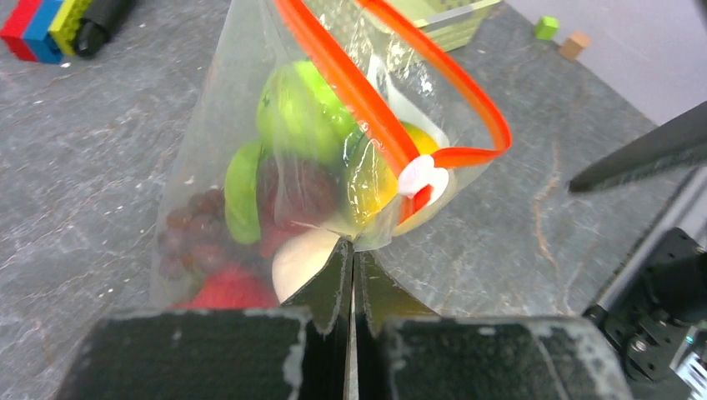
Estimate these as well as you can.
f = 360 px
Work out whether the spot at pixel (553, 256) or the spot at pixel (95, 317) is the more distant one. Answer in a sentence.
Of the pair the spot at pixel (553, 256) and the spot at pixel (95, 317), the one farther out is the spot at pixel (553, 256).
Work out whether the spot at pixel (614, 52) or the spot at pixel (446, 326) is the more distant one. Answer in a sentence.
Of the pair the spot at pixel (614, 52) and the spot at pixel (446, 326), the one farther out is the spot at pixel (614, 52).
Work out whether the spot at pixel (564, 75) or the spot at pixel (91, 17) is the more distant one. Answer in a sentence.
Of the pair the spot at pixel (564, 75) and the spot at pixel (91, 17), the one farther out is the spot at pixel (564, 75).
